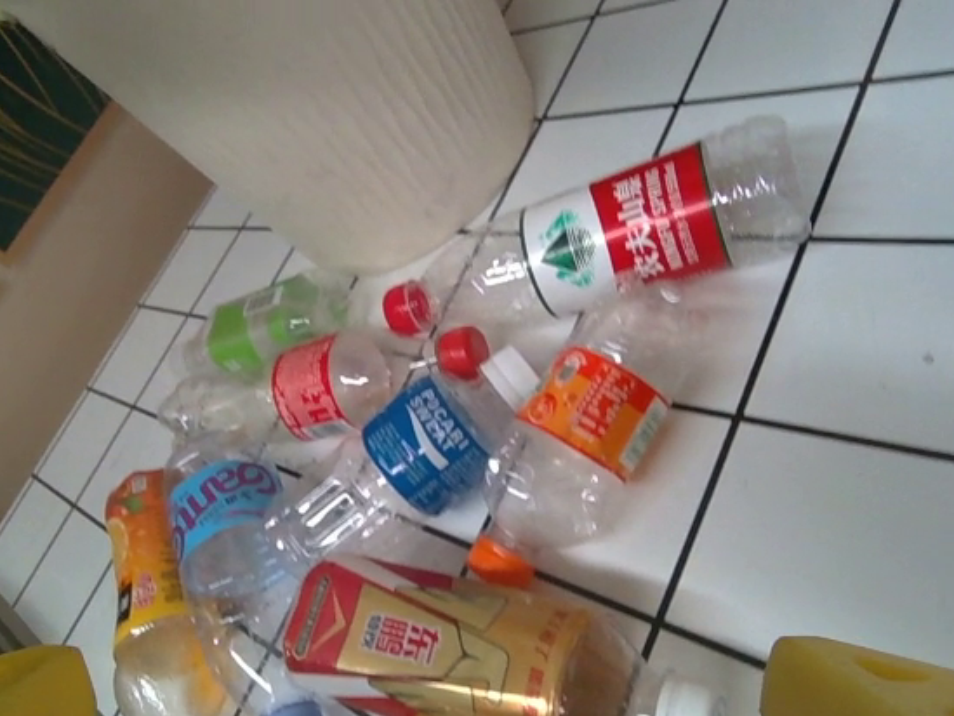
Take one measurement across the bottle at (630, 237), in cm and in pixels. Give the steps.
True size ≈ 21.7 cm
Opposite edges: (395, 328), (794, 175)
Apparent size = √((794 - 395)² + (328 - 175)²) = 427 px
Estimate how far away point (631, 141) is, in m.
0.43
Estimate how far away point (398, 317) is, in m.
0.41
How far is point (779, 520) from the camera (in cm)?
28.2
